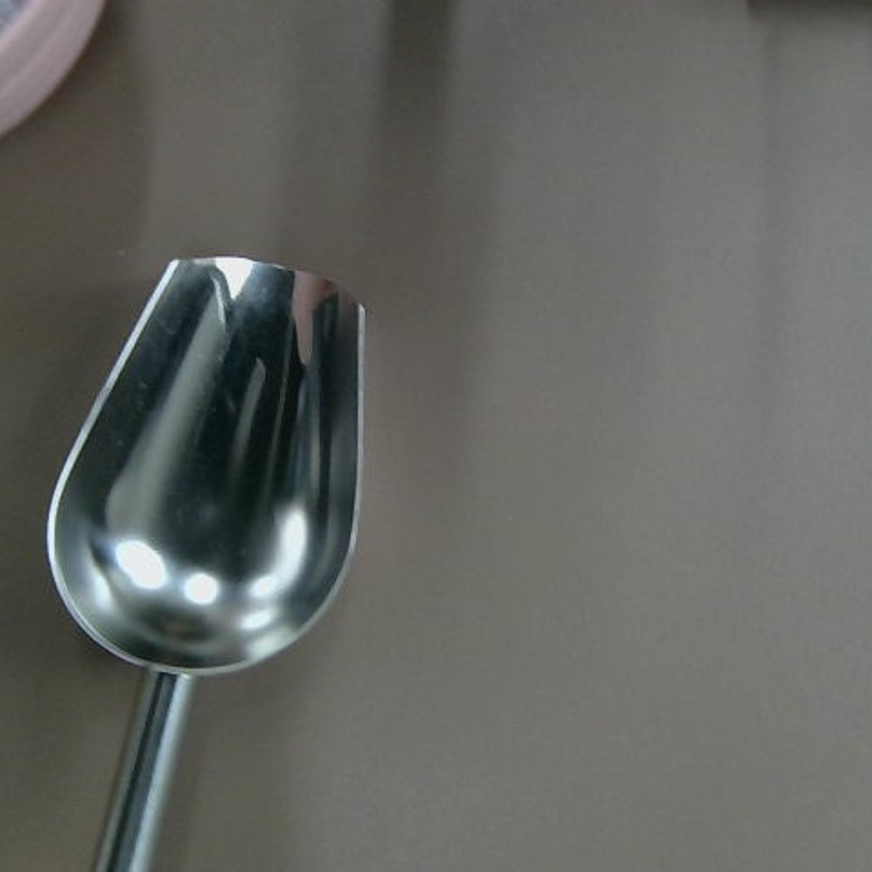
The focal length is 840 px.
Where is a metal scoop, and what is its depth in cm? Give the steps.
Location: (200, 531)
Endpoints: (54, 496), (309, 623)
Size in the image = √((309 − 54)² + (623 − 496)²) = 285 px
Real size ≈ 9.3 cm
Distance = focal length × real size / size in the image = 840 × 9.3 / 285 = 27.4 cm
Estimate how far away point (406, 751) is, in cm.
31.4
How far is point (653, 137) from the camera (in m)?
0.327
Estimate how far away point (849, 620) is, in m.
0.325
